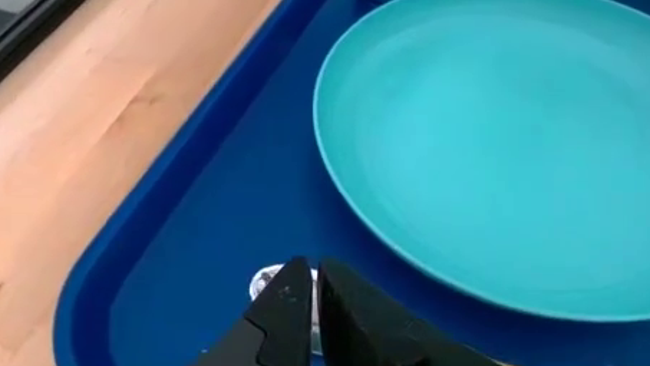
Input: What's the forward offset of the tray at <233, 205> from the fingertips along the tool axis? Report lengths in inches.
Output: Approximately 6.8in
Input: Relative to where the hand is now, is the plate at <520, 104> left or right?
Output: Right
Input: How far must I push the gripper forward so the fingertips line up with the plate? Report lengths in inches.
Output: Approximately 8.5in
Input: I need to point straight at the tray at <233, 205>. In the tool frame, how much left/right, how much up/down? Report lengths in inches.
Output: Left by 1.3in and down by 1.8in
